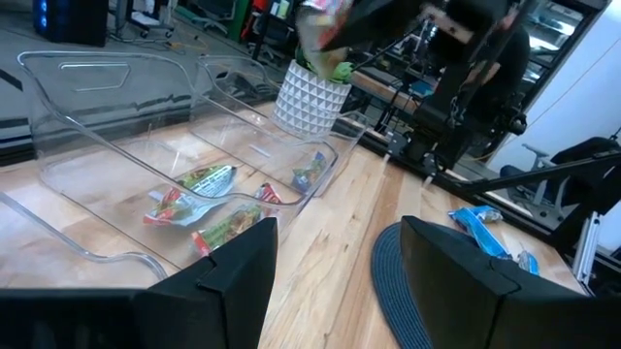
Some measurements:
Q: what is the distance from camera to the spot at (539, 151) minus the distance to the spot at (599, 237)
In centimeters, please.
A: 282.0
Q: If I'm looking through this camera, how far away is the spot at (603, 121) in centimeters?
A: 310.2
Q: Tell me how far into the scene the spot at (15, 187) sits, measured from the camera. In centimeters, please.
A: 26.9
